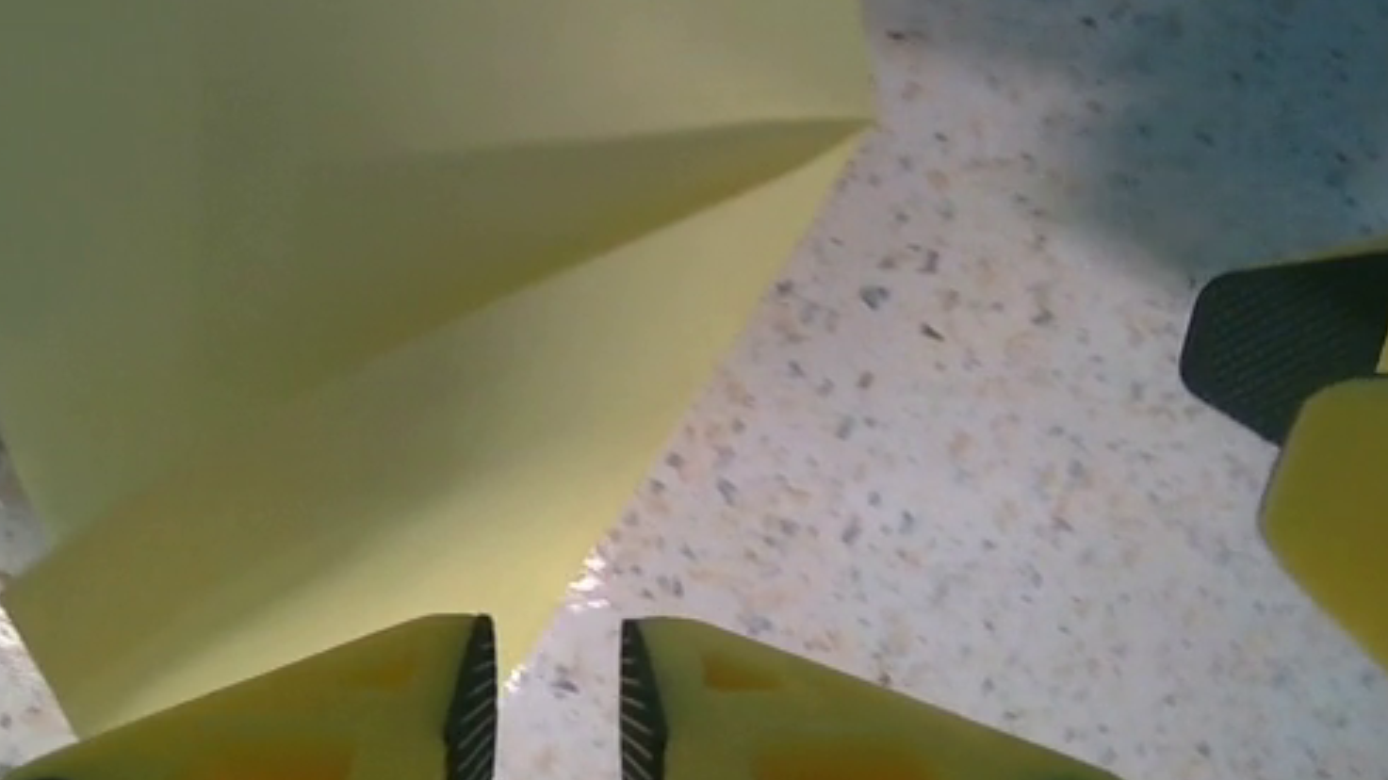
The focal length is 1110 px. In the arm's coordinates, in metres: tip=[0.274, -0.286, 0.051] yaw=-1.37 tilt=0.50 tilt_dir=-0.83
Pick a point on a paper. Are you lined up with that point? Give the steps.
Paper: at (318, 15)
Going straight down, the gripper lands at: (423, 503)
Gap right in the image ~ -0.008 m
Gap up in the image ~ 0.054 m
Image right, in the arm's axes = (cos(yaw), sin(yaw)) = (cos(-1.37), sin(-1.37)) = (0.199, -0.980)
Image up, in the arm's axes = (-sin(yaw), cos(yaw)) = (0.980, 0.199)
Move = gap right * image right + gap up * image up = -0.008 * (0.199, -0.980) + 0.054 * (0.980, 0.199) = (0.051, 0.019) m
New position = tip + move = (0.274, -0.286) + (0.051, 0.019) = (0.325, -0.267) m
Distance to move = sqrt(0.051**2 + 0.019**2) = 0.054 m
Lined up (within 0.02 m)? 0.054 >= 0.02, so no
